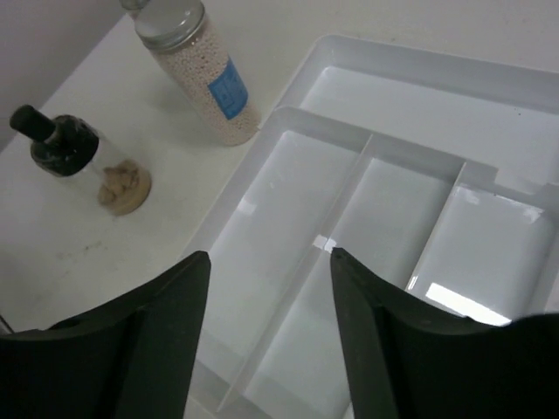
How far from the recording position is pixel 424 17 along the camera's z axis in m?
0.392

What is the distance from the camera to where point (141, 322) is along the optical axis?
78 millimetres

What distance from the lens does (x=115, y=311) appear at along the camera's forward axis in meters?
0.082

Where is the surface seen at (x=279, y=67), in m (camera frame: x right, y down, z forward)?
(-0.002, -0.179, 0.424)

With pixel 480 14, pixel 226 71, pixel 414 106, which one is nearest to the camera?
pixel 226 71

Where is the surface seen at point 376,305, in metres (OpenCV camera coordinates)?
(0.023, 0.023, 0.083)

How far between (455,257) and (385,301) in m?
0.220

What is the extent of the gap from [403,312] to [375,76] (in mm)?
348

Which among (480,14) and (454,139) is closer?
(454,139)

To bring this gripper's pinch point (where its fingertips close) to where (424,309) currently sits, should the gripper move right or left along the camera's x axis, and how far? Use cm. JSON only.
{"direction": "right", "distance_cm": 3.9}

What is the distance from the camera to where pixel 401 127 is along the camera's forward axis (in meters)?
0.338

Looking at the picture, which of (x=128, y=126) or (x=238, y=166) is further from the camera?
(x=128, y=126)

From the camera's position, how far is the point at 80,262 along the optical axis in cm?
38.6

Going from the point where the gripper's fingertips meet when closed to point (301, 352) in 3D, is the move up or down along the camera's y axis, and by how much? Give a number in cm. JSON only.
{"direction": "down", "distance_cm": 9.4}

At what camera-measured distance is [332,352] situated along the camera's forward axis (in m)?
0.272

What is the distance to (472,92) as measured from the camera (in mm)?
327

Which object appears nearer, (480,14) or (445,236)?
(445,236)

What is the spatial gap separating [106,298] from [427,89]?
0.396 m

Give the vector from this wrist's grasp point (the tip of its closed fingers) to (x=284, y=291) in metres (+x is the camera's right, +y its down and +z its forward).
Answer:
(0.008, 0.048, 0.144)

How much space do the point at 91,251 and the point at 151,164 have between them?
0.400ft

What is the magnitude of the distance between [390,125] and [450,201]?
4.02 inches

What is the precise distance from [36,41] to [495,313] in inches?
28.72

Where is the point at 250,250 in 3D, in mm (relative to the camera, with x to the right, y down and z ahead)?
(-30, 36, 330)

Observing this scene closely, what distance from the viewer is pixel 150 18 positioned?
274 millimetres

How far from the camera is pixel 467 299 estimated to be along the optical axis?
260 mm

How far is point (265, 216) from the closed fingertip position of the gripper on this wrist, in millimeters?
192

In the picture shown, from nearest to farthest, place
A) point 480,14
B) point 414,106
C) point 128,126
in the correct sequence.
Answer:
point 414,106 → point 480,14 → point 128,126
